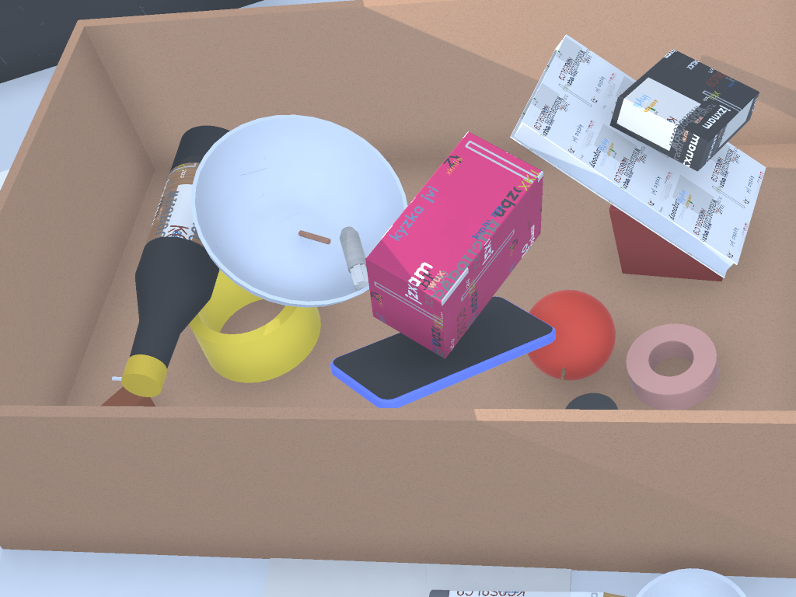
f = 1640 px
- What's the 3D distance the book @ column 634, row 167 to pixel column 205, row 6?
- 0.60 m
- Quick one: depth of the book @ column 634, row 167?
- 1.13 m
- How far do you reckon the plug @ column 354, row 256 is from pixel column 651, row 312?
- 0.23 m
